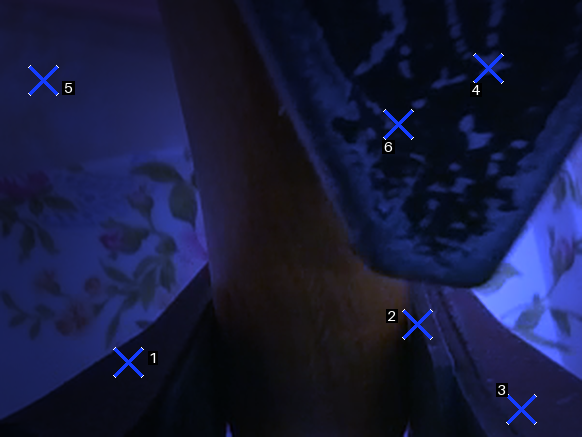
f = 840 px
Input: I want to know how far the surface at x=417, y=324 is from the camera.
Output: 117 millimeters
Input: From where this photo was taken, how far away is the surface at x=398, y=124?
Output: 63 millimeters
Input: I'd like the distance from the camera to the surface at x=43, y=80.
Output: 244 millimeters
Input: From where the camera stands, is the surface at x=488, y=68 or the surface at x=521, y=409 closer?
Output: The surface at x=488, y=68
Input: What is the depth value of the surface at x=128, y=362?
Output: 99 millimeters
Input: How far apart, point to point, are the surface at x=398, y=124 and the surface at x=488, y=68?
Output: 8 millimeters
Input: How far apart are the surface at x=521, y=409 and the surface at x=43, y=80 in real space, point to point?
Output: 197 millimeters
